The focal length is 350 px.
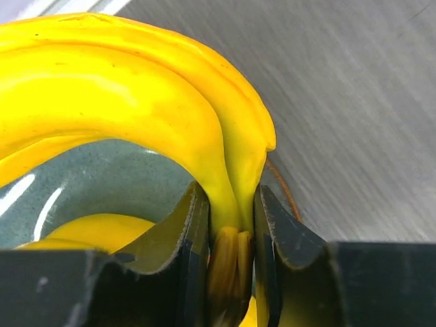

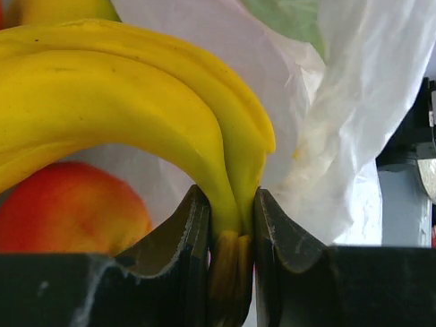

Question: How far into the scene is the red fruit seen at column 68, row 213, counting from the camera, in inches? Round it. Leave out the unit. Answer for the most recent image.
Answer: 6

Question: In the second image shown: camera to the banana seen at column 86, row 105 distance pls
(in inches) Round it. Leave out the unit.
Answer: 5

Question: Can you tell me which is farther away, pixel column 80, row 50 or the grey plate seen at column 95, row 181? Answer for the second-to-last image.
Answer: grey plate seen at column 95, row 181

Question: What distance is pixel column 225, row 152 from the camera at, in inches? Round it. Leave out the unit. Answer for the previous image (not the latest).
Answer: 5

